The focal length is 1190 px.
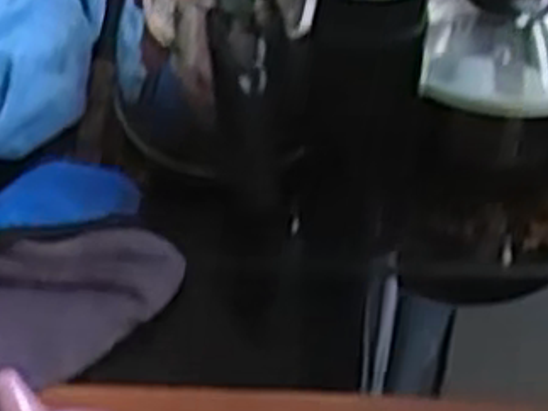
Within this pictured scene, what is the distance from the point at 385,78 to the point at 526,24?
0.582 ft

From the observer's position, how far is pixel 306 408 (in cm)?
64.8

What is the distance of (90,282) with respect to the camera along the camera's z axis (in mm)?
680

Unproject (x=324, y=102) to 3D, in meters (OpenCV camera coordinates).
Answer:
(0.031, -0.062, 0.725)

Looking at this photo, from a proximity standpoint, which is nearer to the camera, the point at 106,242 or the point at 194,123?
the point at 106,242

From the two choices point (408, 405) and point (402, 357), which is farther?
point (402, 357)

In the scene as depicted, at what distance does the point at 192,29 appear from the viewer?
747mm

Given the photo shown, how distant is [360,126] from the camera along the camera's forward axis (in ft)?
2.359

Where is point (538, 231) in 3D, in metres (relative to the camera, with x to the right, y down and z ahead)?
(0.160, 0.016, 0.735)

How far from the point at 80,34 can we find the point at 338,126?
0.192m

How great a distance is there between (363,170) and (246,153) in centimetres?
7.5

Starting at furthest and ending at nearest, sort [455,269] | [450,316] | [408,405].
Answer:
[450,316] > [455,269] > [408,405]

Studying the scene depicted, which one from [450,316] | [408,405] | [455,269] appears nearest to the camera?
[408,405]

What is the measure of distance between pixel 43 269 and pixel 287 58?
194mm

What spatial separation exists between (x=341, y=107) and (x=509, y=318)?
207 mm

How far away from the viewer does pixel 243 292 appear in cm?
73.2

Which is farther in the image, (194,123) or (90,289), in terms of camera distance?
(194,123)

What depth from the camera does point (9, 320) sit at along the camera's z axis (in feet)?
2.174

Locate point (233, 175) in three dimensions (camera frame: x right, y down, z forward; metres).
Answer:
(-0.025, -0.019, 0.741)

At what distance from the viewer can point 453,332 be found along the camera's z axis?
2.722 feet

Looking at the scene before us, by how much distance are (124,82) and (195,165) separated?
0.083 meters

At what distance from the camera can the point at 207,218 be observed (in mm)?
738

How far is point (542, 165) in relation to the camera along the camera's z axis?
0.739 metres
